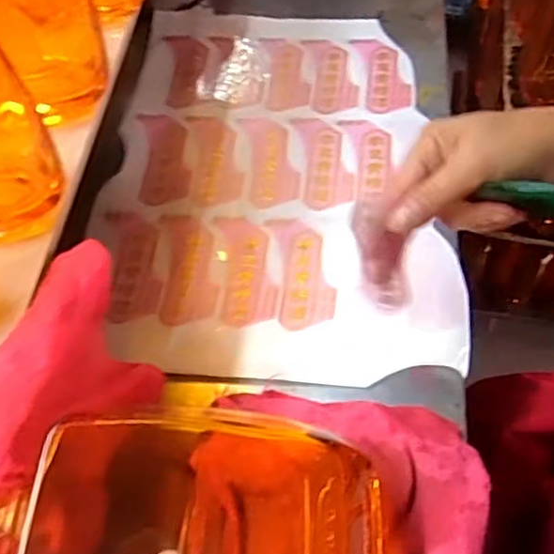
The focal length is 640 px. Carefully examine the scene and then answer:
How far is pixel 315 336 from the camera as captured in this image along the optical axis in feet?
1.489

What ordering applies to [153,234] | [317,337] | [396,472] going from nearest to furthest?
1. [396,472]
2. [317,337]
3. [153,234]

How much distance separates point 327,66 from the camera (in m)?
0.608

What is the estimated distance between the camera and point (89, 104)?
43.0 centimetres

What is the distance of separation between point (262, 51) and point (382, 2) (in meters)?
0.141

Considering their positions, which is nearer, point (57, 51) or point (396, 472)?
point (396, 472)

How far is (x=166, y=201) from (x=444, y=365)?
0.263 meters

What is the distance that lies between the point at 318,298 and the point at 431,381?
10.3cm

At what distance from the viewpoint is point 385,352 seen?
0.439m

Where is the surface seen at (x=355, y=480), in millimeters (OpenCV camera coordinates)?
(41, 105, 327)

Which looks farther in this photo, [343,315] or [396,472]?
[343,315]

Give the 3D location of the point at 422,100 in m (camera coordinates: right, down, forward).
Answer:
(0.132, -0.160, 0.578)

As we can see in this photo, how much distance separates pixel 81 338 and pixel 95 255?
4.5 cm

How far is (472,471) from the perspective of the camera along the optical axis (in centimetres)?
34.4

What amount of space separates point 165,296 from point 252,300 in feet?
0.217

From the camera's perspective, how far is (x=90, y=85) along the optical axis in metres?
0.431

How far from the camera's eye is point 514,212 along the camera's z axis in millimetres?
348

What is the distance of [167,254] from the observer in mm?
515

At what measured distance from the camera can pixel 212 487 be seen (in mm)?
338

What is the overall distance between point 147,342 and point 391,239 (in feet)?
0.653

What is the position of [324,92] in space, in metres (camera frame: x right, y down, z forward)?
(0.044, -0.168, 0.588)

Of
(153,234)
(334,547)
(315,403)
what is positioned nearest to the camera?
(334,547)

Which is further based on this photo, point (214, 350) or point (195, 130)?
point (195, 130)
